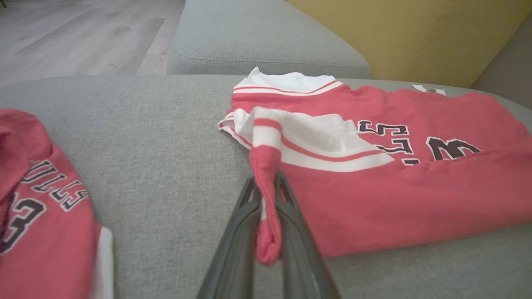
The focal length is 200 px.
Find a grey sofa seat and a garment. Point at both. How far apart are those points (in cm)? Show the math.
Grey sofa seat: at (263, 35), depth ≈ 52.6 cm
Garment: at (374, 177), depth ≈ 15.9 cm
Gap across the image ≈ 34.8 cm
Depth gap = 52.6 - 15.9 = 36.7 cm
Straight-line distance = √(gap across the image² + depth gap²) = √(34.8² + 36.7²) = 50.6 cm
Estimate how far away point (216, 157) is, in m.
0.18
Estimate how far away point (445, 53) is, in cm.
49.7
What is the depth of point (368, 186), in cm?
15.2
